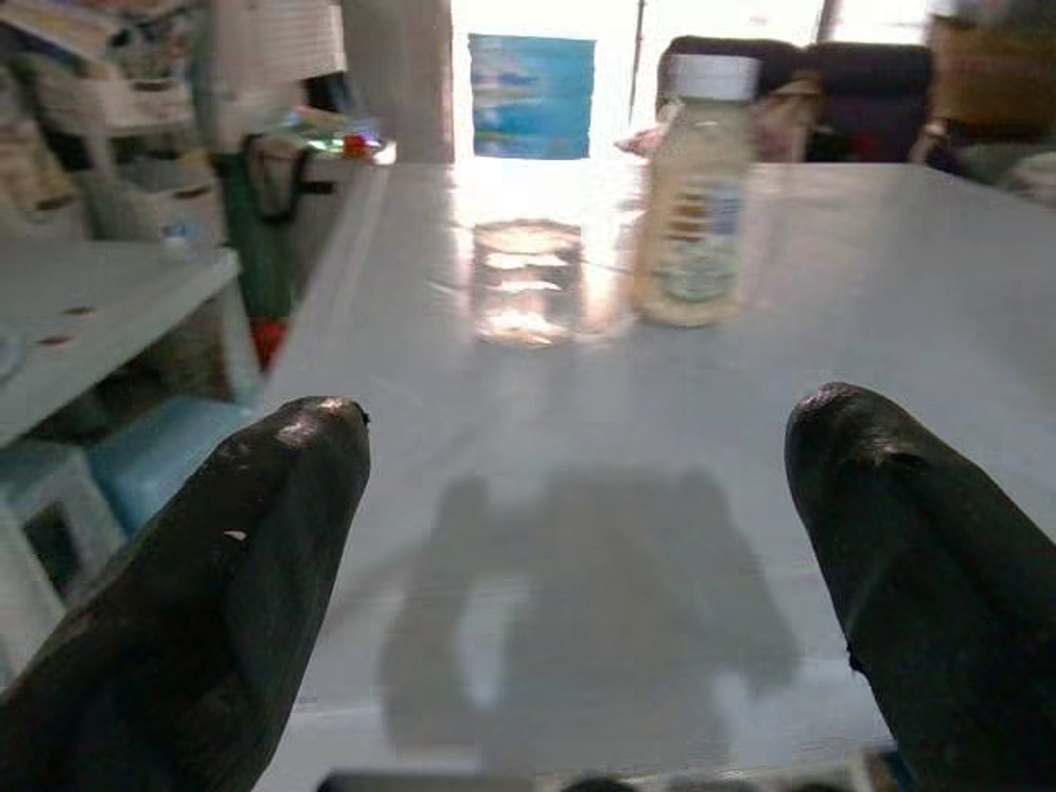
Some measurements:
Could you tell me whether the white cap at column 723, row 78 would fit into a gap 8 mm wide? Write 1 for yes and 0 for no.
0
will need to grip the bottle at column 702, row 160, how wide is it
(Unit: millimeters) Reply in plain English.
It's about 47 mm across.
what is distance between the bottle at column 702, row 160 and the white cap at column 723, row 78
(Unit: millimeters) Reply in plain English.
Around 39 mm.
